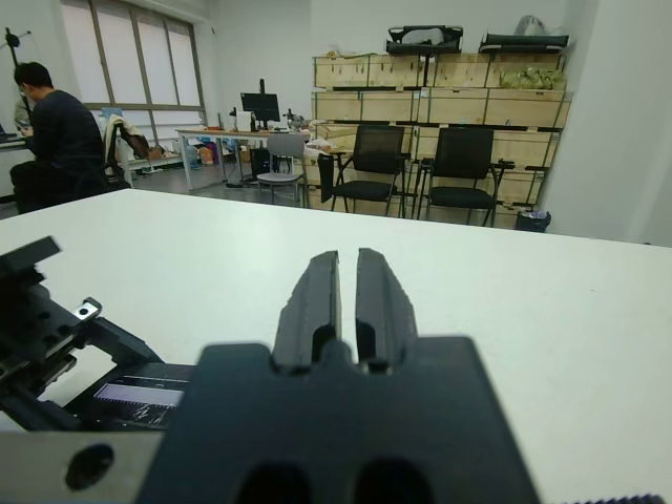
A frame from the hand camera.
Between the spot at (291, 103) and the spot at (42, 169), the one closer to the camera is the spot at (42, 169).
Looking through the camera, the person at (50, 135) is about 1.67 meters away.
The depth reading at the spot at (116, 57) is 3.87 meters.
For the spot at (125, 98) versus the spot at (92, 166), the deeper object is the spot at (125, 98).
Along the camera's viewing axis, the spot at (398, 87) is 2.87 meters out.
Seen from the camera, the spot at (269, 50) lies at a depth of 4.22 meters.
